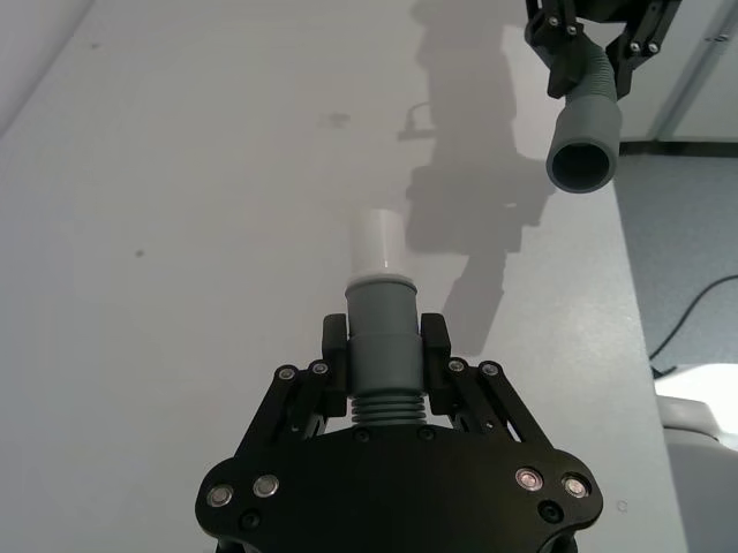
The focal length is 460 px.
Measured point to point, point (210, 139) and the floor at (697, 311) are 42 inches apart.
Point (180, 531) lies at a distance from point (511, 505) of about 8 inches.
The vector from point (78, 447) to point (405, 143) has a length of 12 inches.
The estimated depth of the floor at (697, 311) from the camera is 39 inches.
